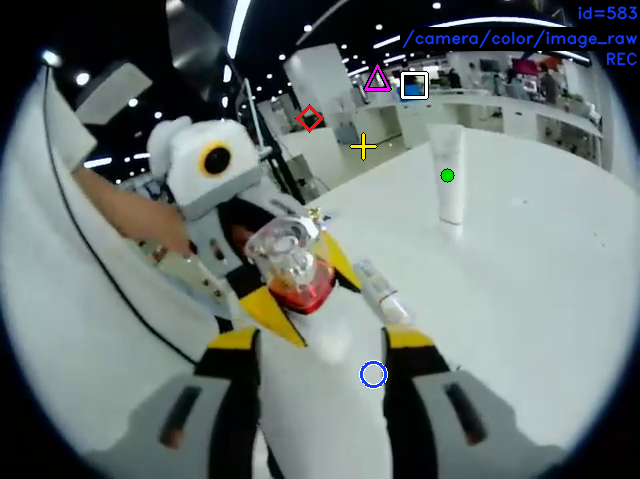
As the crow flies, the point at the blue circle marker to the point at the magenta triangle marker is 6.47 m.
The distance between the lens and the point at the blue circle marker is 0.19 m.
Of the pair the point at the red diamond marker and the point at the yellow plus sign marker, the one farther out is the point at the red diamond marker.
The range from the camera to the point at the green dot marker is 0.25 m.
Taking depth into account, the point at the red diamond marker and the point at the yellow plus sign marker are 1.69 m apart.
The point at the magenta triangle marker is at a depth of 4.45 m.
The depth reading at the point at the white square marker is 2.13 m.
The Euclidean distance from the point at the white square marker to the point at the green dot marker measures 2.97 m.
